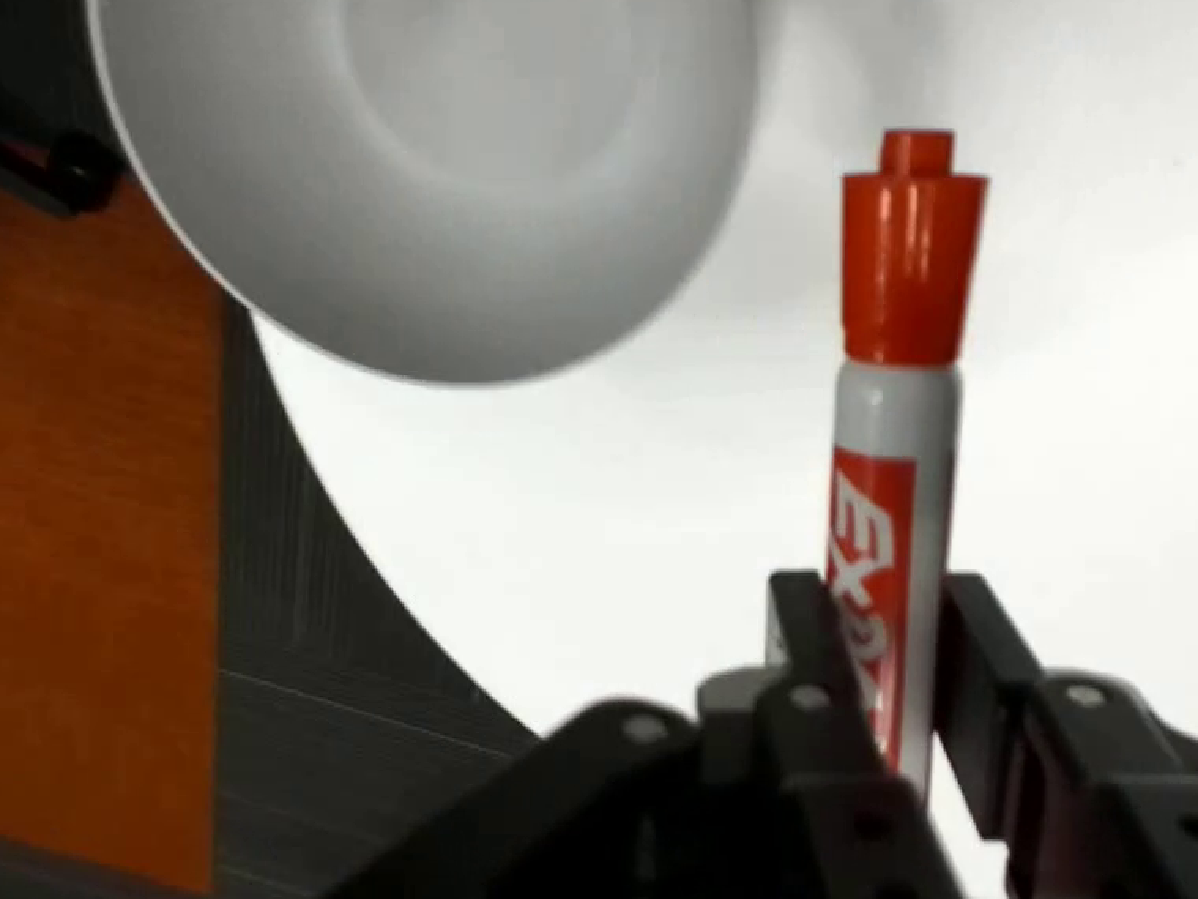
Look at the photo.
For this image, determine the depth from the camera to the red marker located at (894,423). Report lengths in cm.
14.9 cm

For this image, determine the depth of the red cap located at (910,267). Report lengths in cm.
14.3 cm

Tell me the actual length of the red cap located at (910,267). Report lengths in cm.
2.9 cm

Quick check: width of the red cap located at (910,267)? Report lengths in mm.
16 mm

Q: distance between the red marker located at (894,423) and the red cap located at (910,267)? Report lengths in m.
0.020 m

